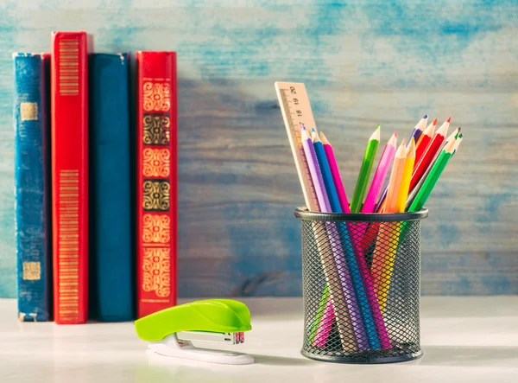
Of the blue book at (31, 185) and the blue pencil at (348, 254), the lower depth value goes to the blue pencil.
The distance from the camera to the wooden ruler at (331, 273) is thirty-six inches.
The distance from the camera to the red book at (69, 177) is forty-one inches.
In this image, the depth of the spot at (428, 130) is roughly thirty-seven inches.
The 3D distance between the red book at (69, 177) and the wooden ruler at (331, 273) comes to ten inches.
